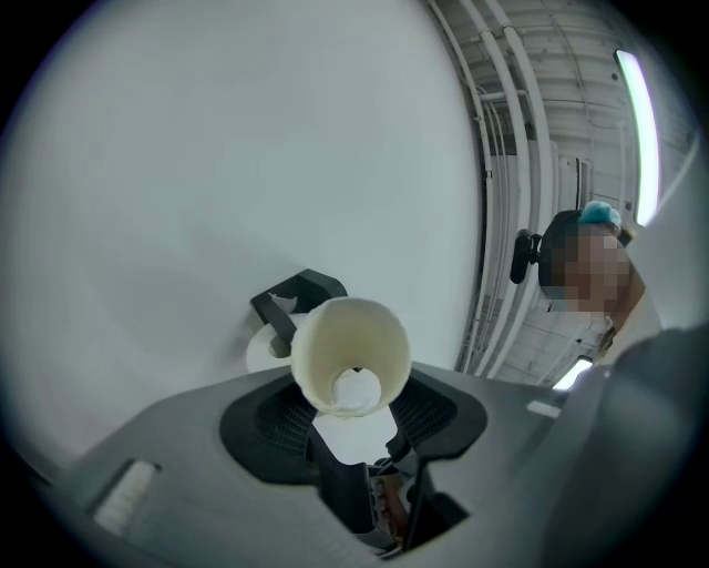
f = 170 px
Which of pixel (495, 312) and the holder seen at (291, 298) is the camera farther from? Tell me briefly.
Looking at pixel (495, 312) and the holder seen at (291, 298), the one further back is pixel (495, 312).

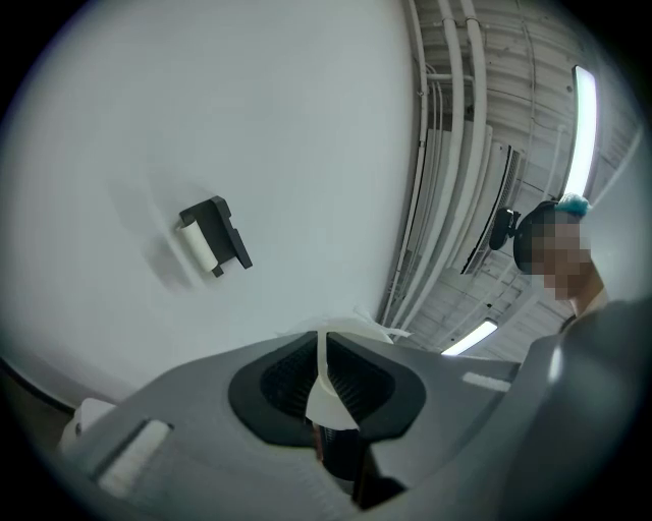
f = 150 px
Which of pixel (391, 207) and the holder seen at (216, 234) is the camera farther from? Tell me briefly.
Looking at pixel (391, 207) and the holder seen at (216, 234), the one further back is pixel (391, 207).

